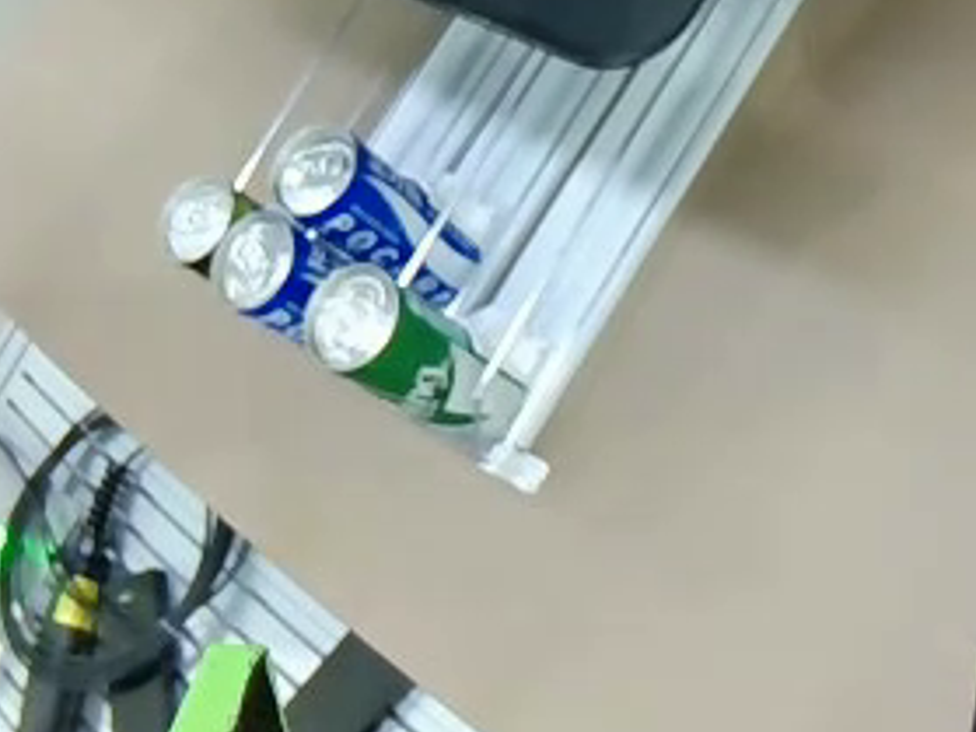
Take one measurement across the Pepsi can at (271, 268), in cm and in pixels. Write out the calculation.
Real size ≈ 5.0 cm
Endpoints: (246, 312), (298, 225)
Size in pixels = √((298 − 246)² + (312 − 225)²) = 101 px
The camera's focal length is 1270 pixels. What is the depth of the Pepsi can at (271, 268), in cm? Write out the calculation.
Depth = focal length × real size / size in pixels = 1270 × 5.0 / 101 = 62.9 cm
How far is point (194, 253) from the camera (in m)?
0.65
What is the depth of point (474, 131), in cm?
76.1
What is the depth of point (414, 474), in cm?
69.4
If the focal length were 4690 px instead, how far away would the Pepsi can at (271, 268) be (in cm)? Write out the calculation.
Depth = focal length × real size / size in pixels = 4690 × 5.0 / 101 = 232.2 cm
